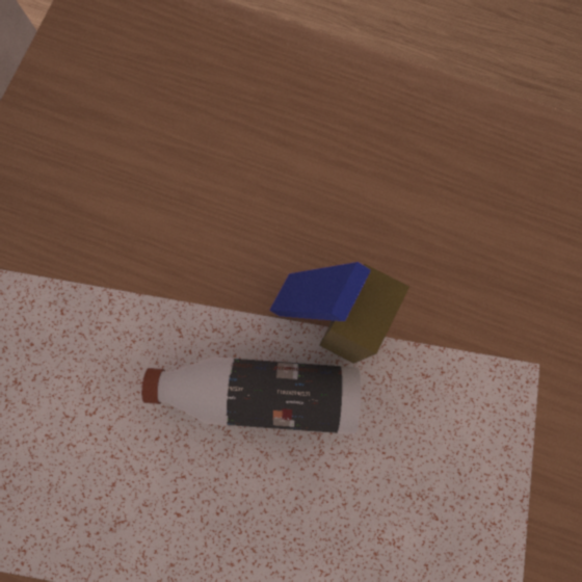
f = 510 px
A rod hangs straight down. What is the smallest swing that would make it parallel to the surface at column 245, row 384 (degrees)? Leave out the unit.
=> 76
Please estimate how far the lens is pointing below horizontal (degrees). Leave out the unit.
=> 79
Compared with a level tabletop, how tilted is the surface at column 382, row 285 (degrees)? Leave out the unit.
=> 0
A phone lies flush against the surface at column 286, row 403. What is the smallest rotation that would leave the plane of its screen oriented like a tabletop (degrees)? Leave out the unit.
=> 14
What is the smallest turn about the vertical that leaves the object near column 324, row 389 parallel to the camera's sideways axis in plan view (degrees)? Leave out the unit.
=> 4
